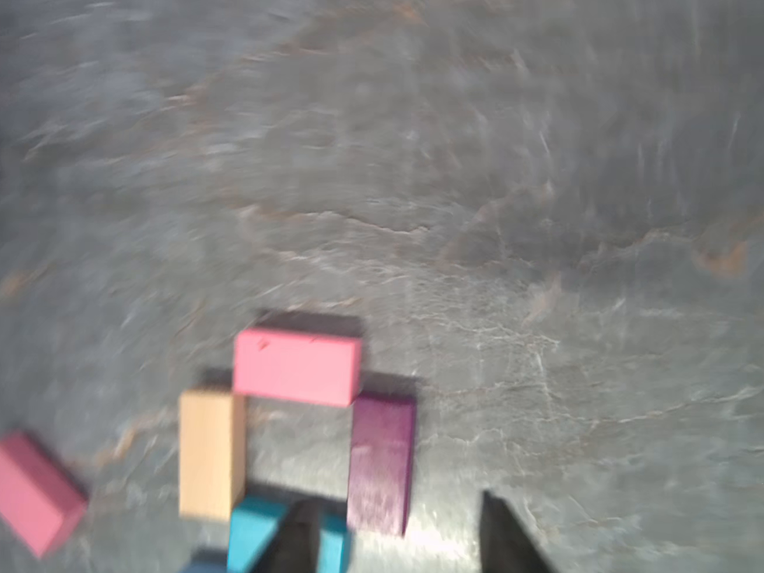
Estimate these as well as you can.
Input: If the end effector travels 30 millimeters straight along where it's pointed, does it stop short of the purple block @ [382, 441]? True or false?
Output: True
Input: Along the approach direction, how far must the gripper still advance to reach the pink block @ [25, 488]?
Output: 87 millimeters
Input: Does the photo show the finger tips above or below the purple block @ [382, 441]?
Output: Below
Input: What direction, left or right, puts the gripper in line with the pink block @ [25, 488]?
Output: Left
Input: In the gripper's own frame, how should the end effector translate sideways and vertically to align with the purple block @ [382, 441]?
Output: Left 6 millimeters, then down 48 millimeters
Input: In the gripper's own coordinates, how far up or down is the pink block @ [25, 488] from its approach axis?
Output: Down 94 millimeters
